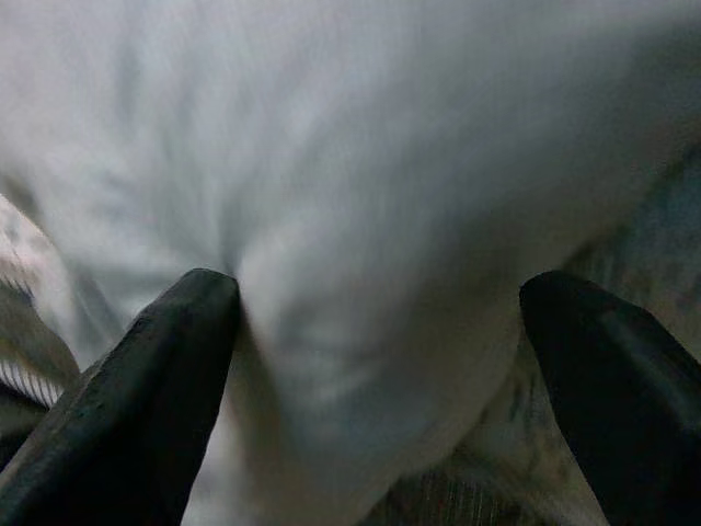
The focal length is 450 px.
1. What's the front-to-back distance from the surface at x=205, y=52 to the surface at x=490, y=387, relative to the camera?
Compared with the surface at x=205, y=52, the surface at x=490, y=387 is farther from the lens by 0.043 m.
2. Distance of the surface at x=364, y=21 from the lens?
The camera sees the surface at x=364, y=21 at a depth of 0.062 m.
3. Work out how far the surface at x=490, y=387 is from the surface at x=205, y=52.
The distance from the surface at x=490, y=387 to the surface at x=205, y=52 is 0.100 m.
4. distance from camera to the surface at x=129, y=375?
Seen from the camera, the surface at x=129, y=375 lies at a depth of 0.061 m.
5. Does the camera see the surface at x=512, y=294 from a shorter distance than the surface at x=354, y=169? Return a boolean.
false
